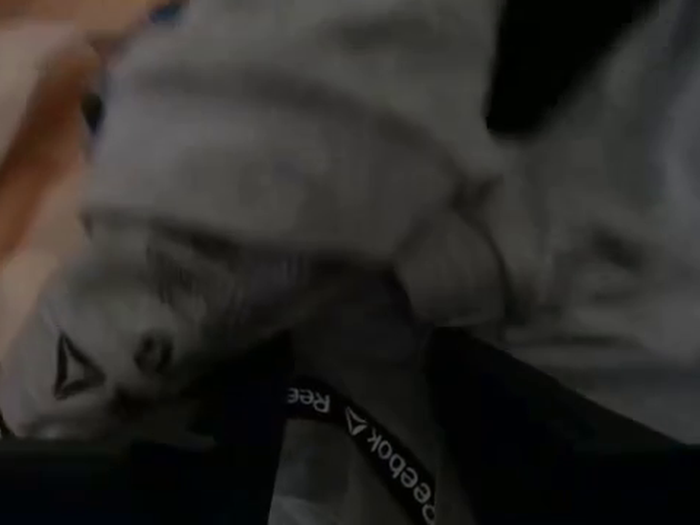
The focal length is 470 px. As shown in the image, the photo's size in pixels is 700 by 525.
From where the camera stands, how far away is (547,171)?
0.410 feet

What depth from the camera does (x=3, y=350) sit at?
0.170 metres

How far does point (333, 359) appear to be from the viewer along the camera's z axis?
11.2cm

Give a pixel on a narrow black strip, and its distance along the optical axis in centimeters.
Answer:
[362,446], 11.0 centimeters

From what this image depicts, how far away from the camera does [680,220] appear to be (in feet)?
0.416

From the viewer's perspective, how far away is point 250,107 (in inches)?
3.84

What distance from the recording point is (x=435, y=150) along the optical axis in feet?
0.352

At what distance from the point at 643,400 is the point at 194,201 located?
121 mm

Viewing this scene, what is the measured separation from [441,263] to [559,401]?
0.154 feet

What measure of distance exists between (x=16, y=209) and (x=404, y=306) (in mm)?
171

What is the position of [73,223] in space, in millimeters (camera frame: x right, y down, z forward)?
(-113, -16, 186)

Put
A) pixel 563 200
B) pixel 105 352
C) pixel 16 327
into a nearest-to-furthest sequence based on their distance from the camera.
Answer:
pixel 105 352, pixel 563 200, pixel 16 327

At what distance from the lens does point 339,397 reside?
0.111 m

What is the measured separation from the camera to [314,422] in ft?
0.360

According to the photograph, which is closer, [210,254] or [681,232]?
[210,254]

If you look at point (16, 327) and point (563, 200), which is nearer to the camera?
point (563, 200)

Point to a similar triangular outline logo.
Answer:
(70, 365)

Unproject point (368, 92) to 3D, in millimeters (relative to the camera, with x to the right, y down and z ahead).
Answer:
(4, -36, 102)

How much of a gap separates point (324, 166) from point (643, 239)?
8.6 centimetres
